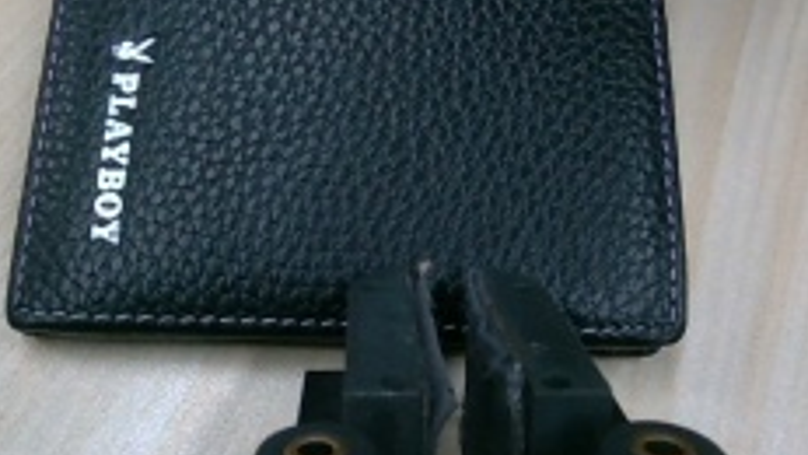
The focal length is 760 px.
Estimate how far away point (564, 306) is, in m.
0.098
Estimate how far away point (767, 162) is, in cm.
13.6
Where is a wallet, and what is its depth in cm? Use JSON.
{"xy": [358, 75], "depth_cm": 10.6}
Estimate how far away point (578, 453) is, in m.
0.072
